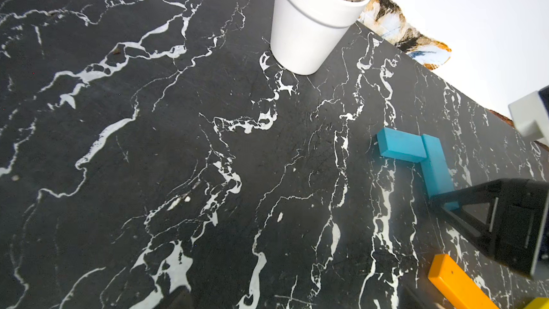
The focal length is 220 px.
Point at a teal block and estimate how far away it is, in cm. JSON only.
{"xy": [401, 146], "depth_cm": 25.0}
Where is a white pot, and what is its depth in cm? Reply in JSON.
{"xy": [314, 18], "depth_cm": 19.2}
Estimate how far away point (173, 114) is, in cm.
18.5
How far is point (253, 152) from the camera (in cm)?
19.8
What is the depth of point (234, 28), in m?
0.250
